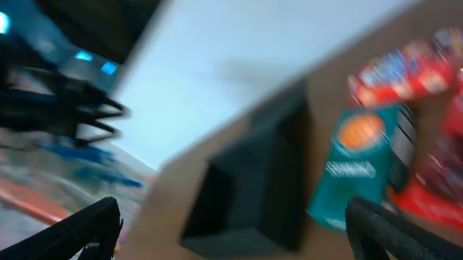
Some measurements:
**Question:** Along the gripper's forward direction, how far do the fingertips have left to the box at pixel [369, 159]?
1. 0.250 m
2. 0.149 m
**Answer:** 2

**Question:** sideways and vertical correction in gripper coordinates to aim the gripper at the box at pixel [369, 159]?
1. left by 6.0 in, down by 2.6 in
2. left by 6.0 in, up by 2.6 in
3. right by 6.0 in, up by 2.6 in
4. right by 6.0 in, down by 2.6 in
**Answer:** 4

